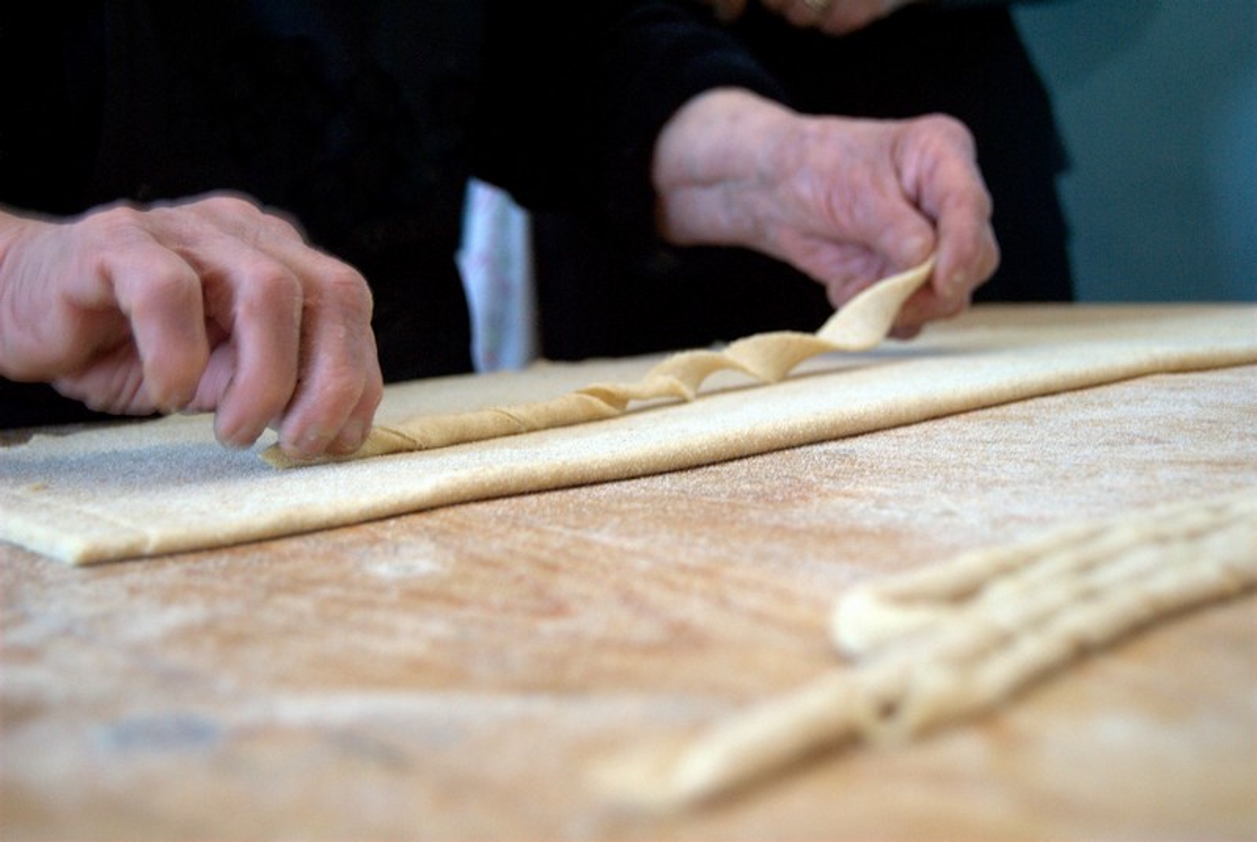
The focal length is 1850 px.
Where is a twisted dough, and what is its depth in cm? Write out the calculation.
Location: (654, 385)
Opposite edges: (267, 461), (927, 277)
Apparent size = √((927 − 267)² + (461 − 277)²) = 685 px
Actual size ≈ 24.0 cm
Distance from the camera = focal length × actual size / apparent size = 1850 × 24.0 / 685 = 64.8 cm
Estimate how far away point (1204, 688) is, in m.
0.372
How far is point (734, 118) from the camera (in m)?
0.858
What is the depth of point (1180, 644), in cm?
38.3
